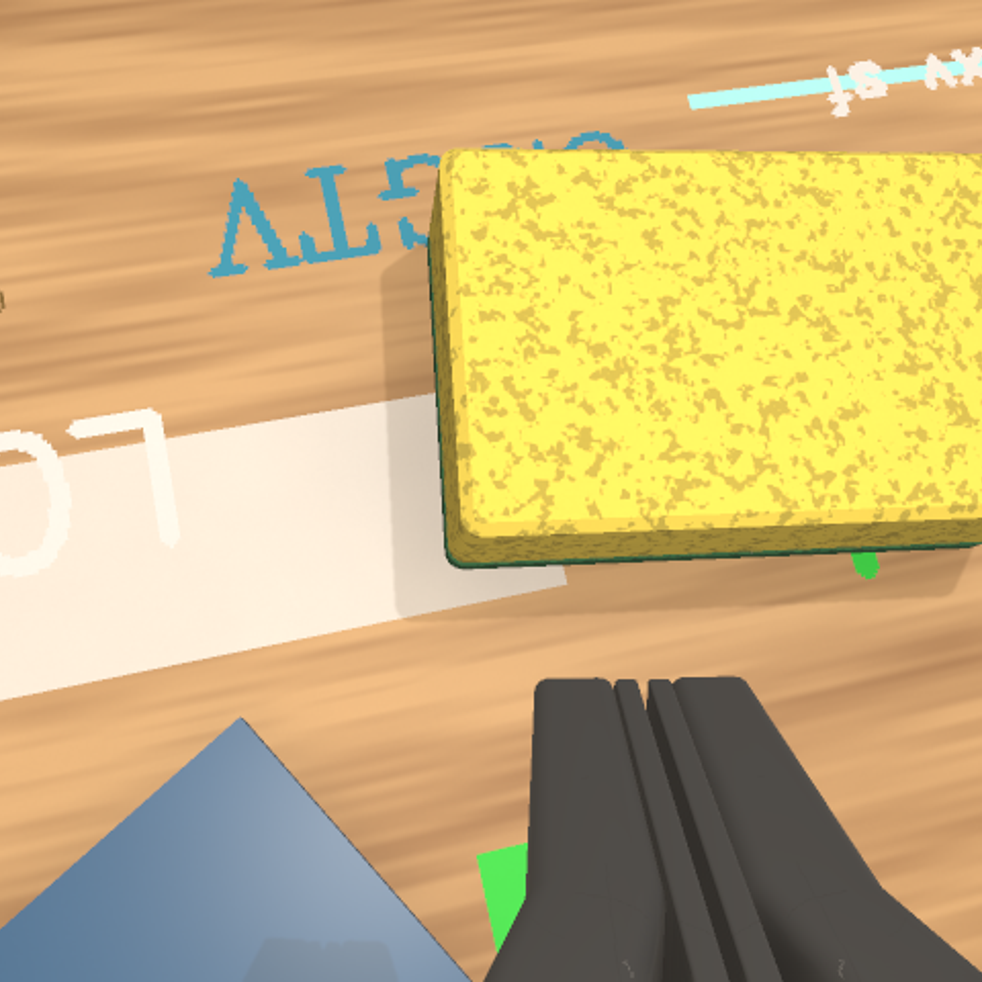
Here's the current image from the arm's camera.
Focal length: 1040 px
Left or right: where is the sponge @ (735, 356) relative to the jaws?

right

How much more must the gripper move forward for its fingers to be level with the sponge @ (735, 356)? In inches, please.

3.8in

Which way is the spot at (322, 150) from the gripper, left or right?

left

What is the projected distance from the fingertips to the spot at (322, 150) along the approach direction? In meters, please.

0.145m

